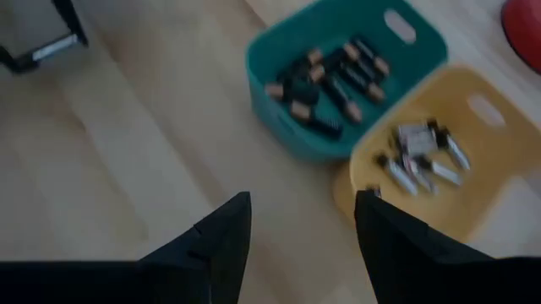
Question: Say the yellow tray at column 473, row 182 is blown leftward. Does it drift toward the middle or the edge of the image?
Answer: the middle

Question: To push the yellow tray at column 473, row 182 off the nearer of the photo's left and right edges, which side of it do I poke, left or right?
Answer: left

